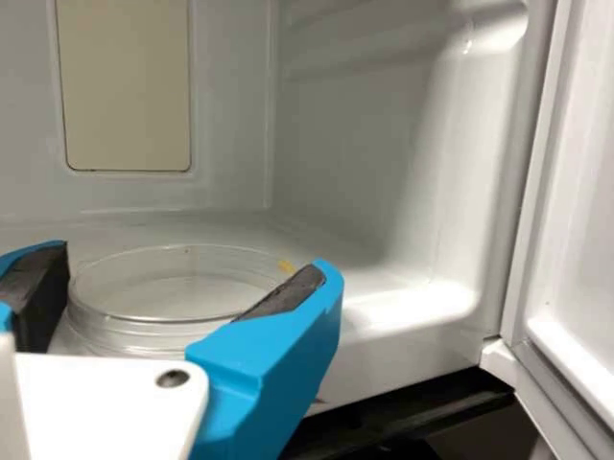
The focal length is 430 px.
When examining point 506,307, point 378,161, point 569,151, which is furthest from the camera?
point 378,161

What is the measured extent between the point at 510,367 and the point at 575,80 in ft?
0.427

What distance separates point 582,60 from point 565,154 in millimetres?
35

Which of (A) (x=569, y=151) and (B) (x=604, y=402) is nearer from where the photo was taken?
(B) (x=604, y=402)

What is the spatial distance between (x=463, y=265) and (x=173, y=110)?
26.7 centimetres

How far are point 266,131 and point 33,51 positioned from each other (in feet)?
0.613

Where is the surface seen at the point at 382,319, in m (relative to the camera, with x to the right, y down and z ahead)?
(0.034, 0.041, 0.197)

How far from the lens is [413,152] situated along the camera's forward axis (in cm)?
24.4

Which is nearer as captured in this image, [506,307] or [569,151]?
[569,151]

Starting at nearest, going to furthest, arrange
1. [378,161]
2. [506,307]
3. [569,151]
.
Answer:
[569,151] → [506,307] → [378,161]

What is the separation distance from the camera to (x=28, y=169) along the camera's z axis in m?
0.329

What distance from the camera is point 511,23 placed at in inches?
7.29

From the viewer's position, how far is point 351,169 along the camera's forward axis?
0.303 metres

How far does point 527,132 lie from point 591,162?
0.034 meters

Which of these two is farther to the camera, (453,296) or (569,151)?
(453,296)

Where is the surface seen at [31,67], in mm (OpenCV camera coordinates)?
(-200, -118, 315)

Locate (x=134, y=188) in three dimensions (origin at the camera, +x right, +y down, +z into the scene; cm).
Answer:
(-14.4, -3.4, 36.4)

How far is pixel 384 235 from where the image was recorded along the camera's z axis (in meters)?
0.273

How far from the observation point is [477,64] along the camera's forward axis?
0.660ft

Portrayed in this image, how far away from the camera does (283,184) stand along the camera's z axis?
15.61 inches

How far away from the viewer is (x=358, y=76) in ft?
0.948

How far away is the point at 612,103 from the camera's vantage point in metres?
0.152

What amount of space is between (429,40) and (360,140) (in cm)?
8.0
